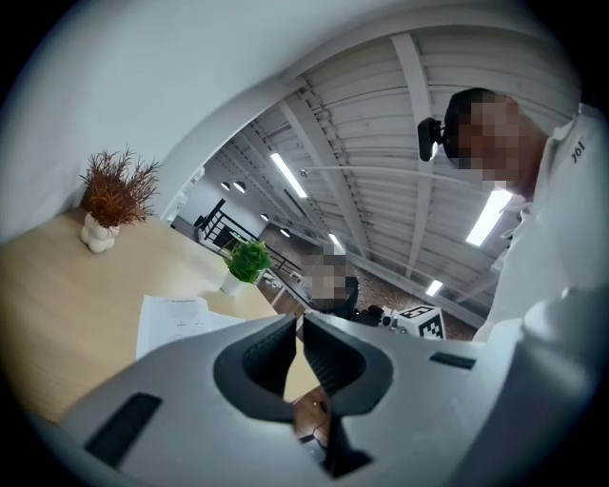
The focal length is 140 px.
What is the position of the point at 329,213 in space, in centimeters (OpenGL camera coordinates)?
(78.7, 88.8, -425.5)

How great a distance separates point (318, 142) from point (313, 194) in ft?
6.410

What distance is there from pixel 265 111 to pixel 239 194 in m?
3.365

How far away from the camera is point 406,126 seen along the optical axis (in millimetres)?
1186

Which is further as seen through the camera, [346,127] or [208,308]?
[346,127]

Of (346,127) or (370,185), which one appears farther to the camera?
(370,185)

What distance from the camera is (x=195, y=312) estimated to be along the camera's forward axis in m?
0.297

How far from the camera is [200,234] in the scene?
336.4 cm

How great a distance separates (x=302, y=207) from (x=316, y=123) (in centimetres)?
272.2

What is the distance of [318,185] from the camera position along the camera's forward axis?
3391 mm

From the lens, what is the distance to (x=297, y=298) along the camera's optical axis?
1.716 m

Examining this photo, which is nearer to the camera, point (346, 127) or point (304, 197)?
point (346, 127)

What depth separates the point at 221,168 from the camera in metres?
4.456

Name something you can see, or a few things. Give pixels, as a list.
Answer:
- open book (176, 319)

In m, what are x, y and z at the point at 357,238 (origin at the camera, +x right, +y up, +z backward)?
(1.449, 0.124, -3.745)

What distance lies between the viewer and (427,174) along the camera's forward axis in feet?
3.865

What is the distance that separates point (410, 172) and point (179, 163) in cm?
231.8

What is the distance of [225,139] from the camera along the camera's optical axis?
1103 millimetres
